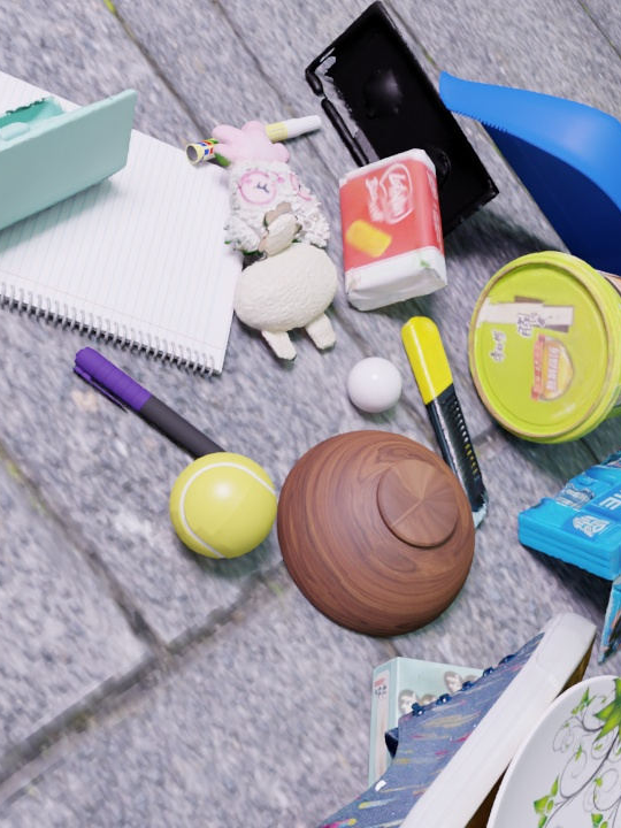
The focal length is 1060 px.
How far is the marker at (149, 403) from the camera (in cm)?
68.2
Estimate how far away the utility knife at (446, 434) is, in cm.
80.4
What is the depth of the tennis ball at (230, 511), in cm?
65.2
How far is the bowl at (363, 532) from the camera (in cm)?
71.4
